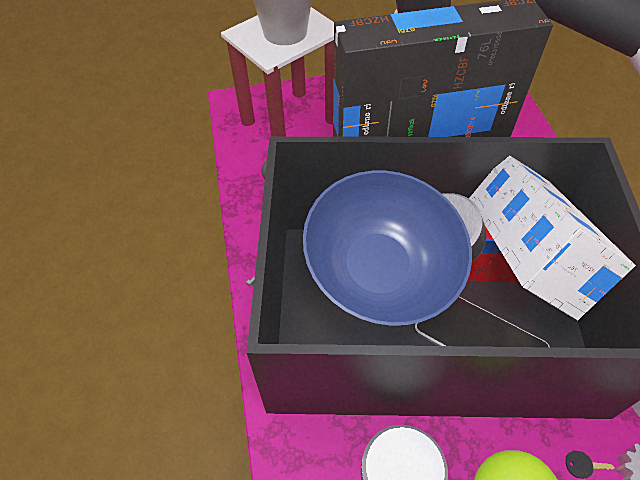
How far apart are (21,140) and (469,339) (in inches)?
82.76

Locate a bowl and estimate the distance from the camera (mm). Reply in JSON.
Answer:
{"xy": [387, 248], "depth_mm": 560}

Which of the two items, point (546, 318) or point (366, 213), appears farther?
point (546, 318)

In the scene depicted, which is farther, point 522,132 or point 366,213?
point 522,132

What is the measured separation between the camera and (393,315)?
0.509 m

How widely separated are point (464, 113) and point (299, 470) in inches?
17.00

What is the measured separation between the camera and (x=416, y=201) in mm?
556

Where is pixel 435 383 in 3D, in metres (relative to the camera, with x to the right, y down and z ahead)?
(0.109, 0.136, 0.501)

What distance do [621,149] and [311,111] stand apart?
1673 millimetres

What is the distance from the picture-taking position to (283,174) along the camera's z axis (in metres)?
0.638

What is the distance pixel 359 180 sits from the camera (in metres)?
0.545

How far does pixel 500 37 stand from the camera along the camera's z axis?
529 mm

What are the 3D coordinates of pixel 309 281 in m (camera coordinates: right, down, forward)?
(-0.014, 0.053, 0.683)

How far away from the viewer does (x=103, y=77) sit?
2346 millimetres

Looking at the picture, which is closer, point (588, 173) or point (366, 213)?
point (366, 213)

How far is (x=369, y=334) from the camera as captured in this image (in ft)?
2.098

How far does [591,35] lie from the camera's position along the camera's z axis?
614 mm

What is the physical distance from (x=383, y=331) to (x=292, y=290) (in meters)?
0.126
